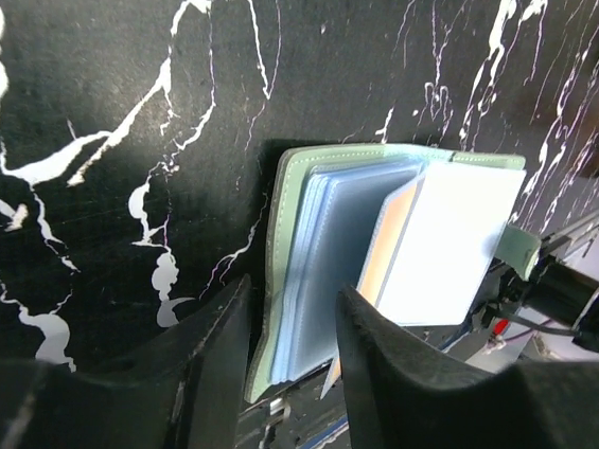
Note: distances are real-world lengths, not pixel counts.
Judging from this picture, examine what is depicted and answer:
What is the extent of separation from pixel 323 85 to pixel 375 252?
0.237 feet

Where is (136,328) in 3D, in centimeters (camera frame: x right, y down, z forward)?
(-5.0, 3.2, 12.6)

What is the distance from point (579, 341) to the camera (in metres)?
0.42

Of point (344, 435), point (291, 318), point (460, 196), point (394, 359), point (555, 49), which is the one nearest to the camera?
point (394, 359)

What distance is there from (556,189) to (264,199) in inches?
14.13

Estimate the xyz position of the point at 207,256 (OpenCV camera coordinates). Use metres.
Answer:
(-0.029, 0.010, 0.132)

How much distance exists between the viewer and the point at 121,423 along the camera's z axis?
5.0 cm

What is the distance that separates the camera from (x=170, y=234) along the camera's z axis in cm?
11.9

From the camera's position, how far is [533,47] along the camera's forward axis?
0.23m

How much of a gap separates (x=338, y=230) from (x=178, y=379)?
94 millimetres

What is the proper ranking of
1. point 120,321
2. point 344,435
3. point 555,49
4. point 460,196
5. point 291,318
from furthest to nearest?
point 344,435 → point 555,49 → point 460,196 → point 291,318 → point 120,321

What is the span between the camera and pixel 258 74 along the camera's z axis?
11.6 centimetres

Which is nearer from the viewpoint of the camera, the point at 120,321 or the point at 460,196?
the point at 120,321

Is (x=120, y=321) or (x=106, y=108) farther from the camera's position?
(x=120, y=321)

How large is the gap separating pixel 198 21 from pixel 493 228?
17.5 centimetres

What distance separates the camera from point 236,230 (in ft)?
0.45

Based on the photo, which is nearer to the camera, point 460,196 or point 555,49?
point 460,196

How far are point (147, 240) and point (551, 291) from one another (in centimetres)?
45.6

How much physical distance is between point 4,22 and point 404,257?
17.9cm

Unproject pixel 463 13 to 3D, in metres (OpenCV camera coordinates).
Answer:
(0.066, -0.085, 0.168)

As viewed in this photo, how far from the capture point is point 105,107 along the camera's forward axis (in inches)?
3.64

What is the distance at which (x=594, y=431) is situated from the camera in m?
0.03

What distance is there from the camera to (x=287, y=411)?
22.5cm
